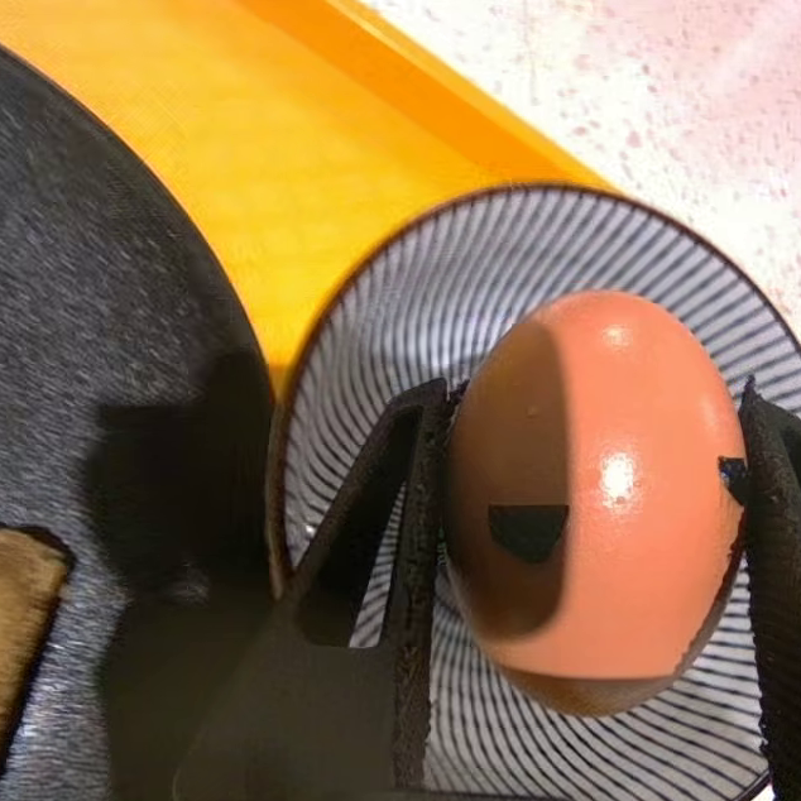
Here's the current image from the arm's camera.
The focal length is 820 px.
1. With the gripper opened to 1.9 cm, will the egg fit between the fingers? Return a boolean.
False
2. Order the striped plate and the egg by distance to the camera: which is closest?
egg
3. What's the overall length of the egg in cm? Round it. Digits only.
5
